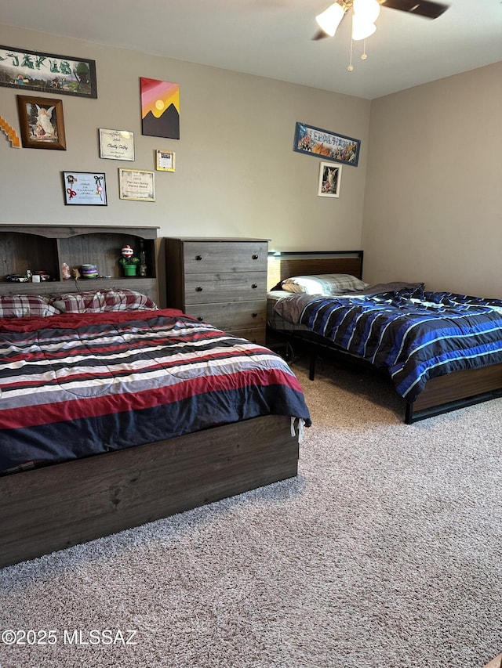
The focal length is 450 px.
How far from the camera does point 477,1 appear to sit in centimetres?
279

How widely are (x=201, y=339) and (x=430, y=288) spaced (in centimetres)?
301

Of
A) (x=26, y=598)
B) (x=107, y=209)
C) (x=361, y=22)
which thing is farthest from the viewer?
(x=107, y=209)

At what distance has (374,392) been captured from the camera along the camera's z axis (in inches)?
144

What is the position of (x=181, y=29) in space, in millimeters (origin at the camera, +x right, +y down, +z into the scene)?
(-503, -2211, 3268)

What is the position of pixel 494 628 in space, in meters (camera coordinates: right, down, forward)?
(0.82, 1.00, 1.52)

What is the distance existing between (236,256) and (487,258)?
2.26 metres

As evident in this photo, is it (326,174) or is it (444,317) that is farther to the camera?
(326,174)

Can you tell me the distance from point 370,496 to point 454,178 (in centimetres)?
331

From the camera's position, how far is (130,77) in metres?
3.69

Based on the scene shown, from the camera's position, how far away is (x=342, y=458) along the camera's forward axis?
2.62 metres

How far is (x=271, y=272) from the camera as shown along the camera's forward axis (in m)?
4.70

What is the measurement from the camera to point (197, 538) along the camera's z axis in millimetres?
1934

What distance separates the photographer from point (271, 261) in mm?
4688

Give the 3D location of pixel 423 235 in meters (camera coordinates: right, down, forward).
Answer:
(1.77, -1.01, 4.62)

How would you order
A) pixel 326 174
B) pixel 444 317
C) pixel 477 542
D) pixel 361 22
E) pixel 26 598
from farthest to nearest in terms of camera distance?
pixel 326 174
pixel 444 317
pixel 361 22
pixel 477 542
pixel 26 598

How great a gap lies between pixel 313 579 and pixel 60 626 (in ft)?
2.96

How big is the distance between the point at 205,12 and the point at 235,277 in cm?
192

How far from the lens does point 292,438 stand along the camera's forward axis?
232cm

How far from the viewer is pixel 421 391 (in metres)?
2.95

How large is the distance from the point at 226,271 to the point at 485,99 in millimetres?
2708

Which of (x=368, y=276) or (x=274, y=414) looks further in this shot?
(x=368, y=276)

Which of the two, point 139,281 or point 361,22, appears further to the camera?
point 139,281
